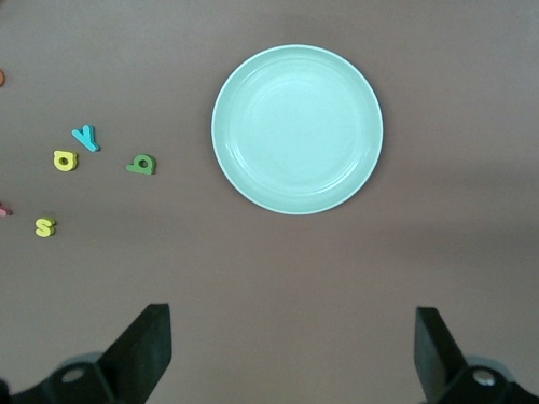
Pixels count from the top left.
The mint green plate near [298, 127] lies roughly 0.357 metres from the fingertips.
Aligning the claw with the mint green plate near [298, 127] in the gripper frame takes 0.017 metres to the left and 0.064 metres up.
